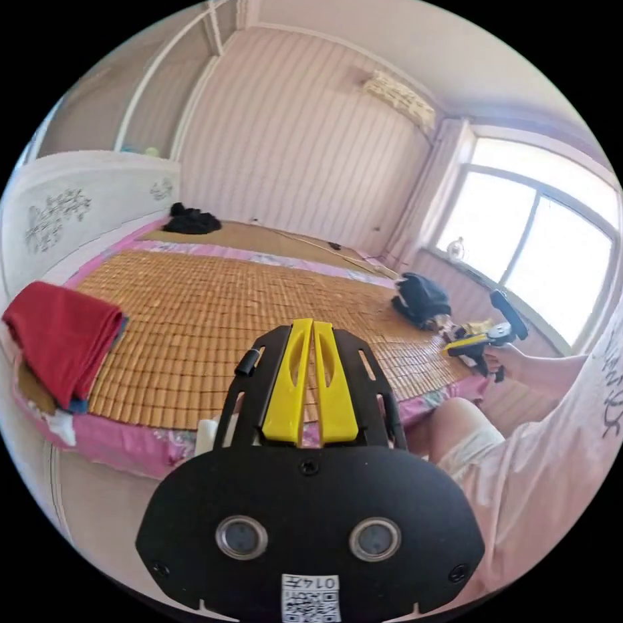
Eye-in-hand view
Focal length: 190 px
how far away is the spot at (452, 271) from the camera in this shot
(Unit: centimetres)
147.8cm
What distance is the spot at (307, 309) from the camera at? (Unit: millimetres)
671mm
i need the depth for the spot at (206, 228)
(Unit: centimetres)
113.7cm
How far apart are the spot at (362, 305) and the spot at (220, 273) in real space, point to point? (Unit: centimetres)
62.7cm
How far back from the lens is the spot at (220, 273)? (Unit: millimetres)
700mm
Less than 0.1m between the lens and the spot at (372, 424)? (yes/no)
yes
